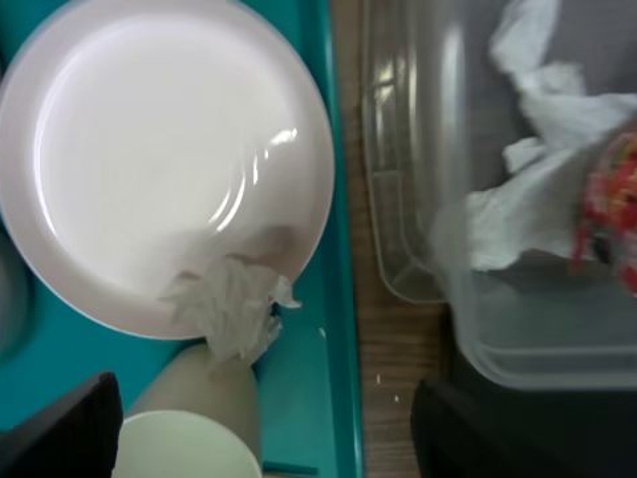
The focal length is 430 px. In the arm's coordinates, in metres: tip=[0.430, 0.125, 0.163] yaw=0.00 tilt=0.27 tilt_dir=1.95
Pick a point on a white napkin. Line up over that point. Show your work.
White napkin: at (224, 299)
Spot straight below the gripper: (291, 255)
Offset right in the picture ≈ -0.037 m
Offset up in the picture ≈ -0.027 m
Picture right, in the arm's axes = (cos(yaw), sin(yaw)) = (cos(0.00), sin(0.00)) = (1.000, 0.000)
Picture up, in the arm's axes = (-sin(yaw), cos(yaw)) = (0.000, 1.000)
Move = offset right × picture right + offset up × picture up = -0.037 × (1.000, 0.000) + (-0.027) × (0.000, 1.000) = (-0.037, -0.027) m
Goal = tip + move = (0.430, 0.125) + (-0.037, -0.027) = (0.393, 0.098) m
Length of the move = √((-0.037)² + (-0.027)²) = 0.046 m
Already lined up (within 0.02 m)? 0.046 ≥ 0.02, so no
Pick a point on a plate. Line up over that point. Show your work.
Plate: at (163, 171)
Spot straight below the gripper: (291, 255)
Offset right in the picture ≈ -0.074 m
Offset up in the picture ≈ 0.043 m
Picture right, in the arm's axes = (cos(yaw), sin(yaw)) = (cos(0.00), sin(0.00)) = (1.000, 0.000)
Picture up, in the arm's axes = (-sin(yaw), cos(yaw)) = (0.000, 1.000)
Move = offset right × picture right + offset up × picture up = -0.074 × (1.000, 0.000) + 0.043 × (0.000, 1.000) = (-0.074, 0.043) m
Goal = tip + move = (0.430, 0.125) + (-0.074, 0.043) = (0.356, 0.168) m
Length of the move = √((-0.074)² + 0.043²) = 0.086 m
Already lined up (within 0.02 m)? 0.086 ≥ 0.02, so no
